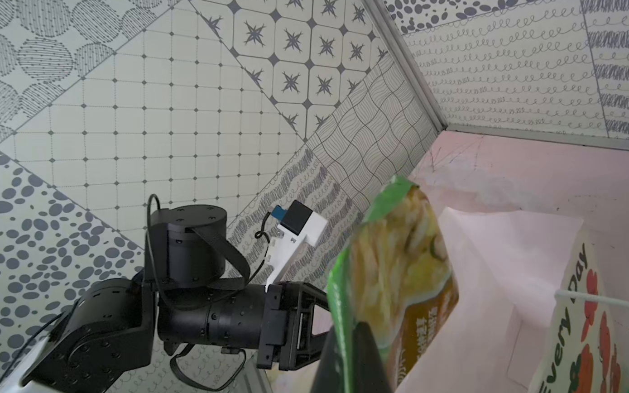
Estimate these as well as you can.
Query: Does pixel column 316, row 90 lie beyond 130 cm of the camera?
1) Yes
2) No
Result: 2
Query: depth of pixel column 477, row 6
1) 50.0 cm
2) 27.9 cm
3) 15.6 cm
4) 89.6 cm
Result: 1
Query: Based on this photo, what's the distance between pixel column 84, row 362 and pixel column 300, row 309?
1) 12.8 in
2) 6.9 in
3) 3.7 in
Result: 2
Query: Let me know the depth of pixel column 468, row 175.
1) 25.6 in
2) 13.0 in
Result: 1
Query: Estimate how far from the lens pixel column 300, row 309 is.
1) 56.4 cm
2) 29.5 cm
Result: 2
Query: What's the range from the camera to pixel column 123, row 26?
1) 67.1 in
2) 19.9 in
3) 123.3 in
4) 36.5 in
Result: 2
